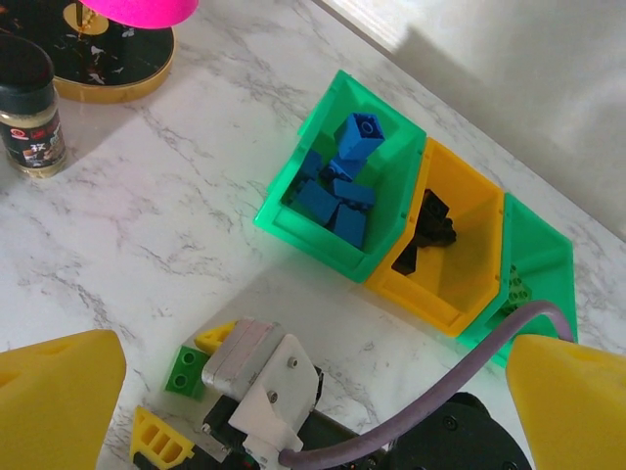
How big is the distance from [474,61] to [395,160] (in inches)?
10.44

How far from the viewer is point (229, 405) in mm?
174

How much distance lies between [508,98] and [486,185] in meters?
0.248

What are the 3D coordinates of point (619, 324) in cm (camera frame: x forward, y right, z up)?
(60.7, 49.3, -14.6)

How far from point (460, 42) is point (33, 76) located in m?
0.537

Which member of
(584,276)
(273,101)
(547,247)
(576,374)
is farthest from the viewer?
(584,276)

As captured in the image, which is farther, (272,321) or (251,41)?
(251,41)

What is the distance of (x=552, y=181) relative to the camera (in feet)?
2.280

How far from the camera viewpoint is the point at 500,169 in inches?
24.19

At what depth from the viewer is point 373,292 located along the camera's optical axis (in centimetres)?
40.8

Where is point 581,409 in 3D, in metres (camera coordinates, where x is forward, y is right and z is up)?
(0.070, 0.050, -0.033)

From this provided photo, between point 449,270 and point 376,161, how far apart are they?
15.7cm

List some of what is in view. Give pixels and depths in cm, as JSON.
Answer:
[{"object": "spice jar", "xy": [35, 128], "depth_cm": 24.9}, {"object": "orange bin", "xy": [459, 270], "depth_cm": 43.4}]

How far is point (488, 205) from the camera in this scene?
17.64 inches

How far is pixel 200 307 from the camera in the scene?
1.048 ft

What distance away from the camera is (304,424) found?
22.2 centimetres

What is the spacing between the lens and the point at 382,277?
36.3cm
